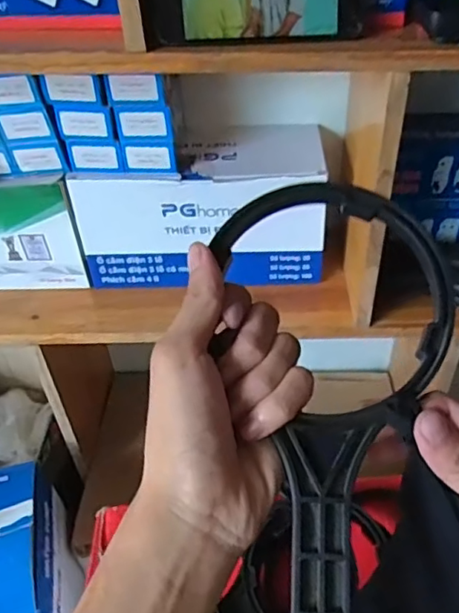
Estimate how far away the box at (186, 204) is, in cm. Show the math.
Endpoints: (66, 180), (332, 174)
Actual size ≈ 32.4 cm
Apparent size = √((332 - 66)² + (180 - 174)²) = 266 px
Focal length ≈ 570 px
Distance from the camera = focal length × actual size / apparent size = 570 × 32.4 / 266 = 69.4 cm
